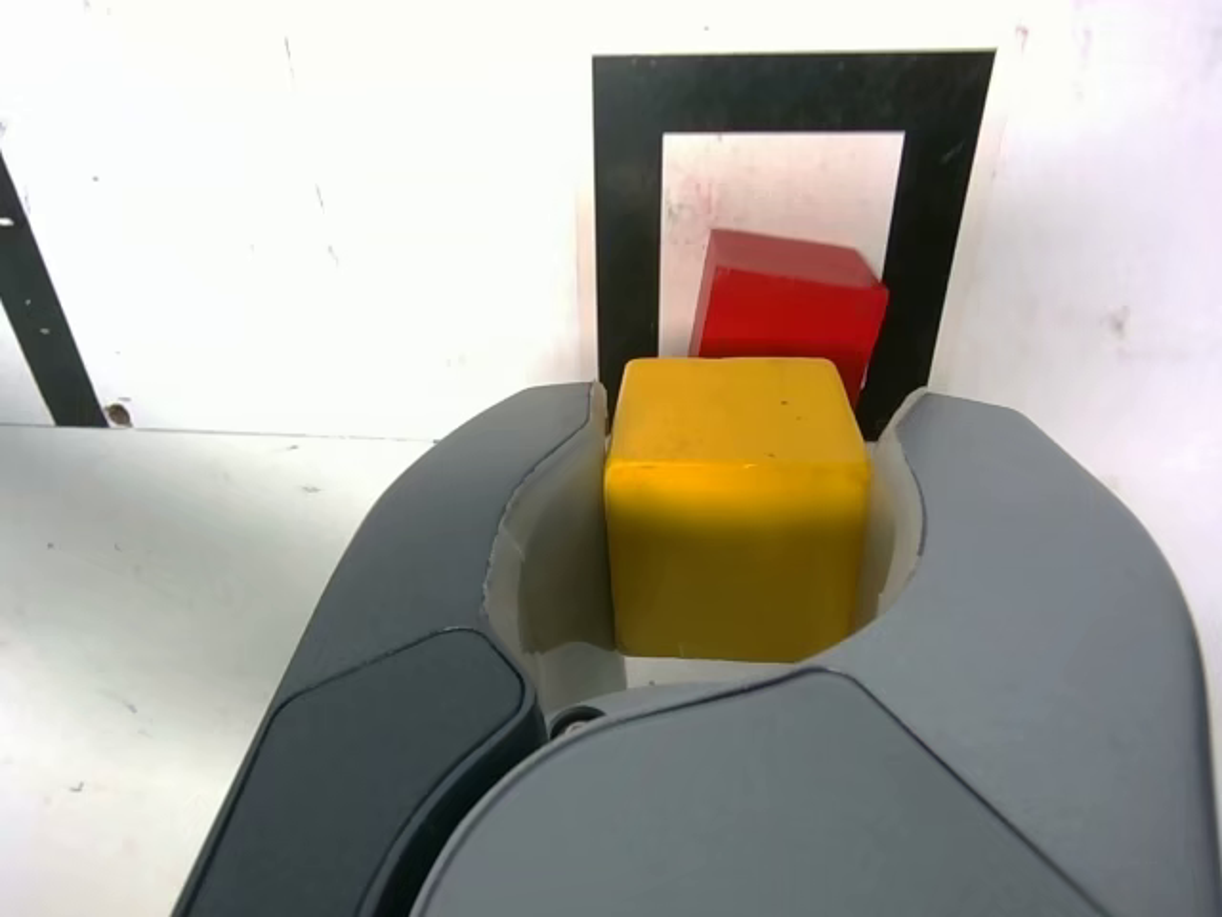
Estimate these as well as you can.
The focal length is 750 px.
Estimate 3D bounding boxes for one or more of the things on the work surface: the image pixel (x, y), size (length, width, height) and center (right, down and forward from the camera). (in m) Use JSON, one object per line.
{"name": "red cube", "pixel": [760, 295], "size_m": [0.042, 0.027, 0.040], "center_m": [0.043, -0.041, 0.191]}

